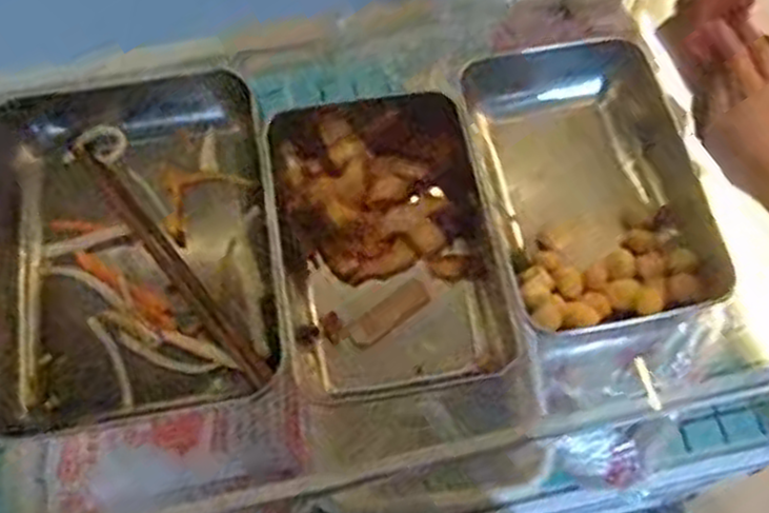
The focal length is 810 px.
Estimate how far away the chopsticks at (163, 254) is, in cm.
58.2
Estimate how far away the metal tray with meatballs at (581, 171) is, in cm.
58.9
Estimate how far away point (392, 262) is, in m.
0.555
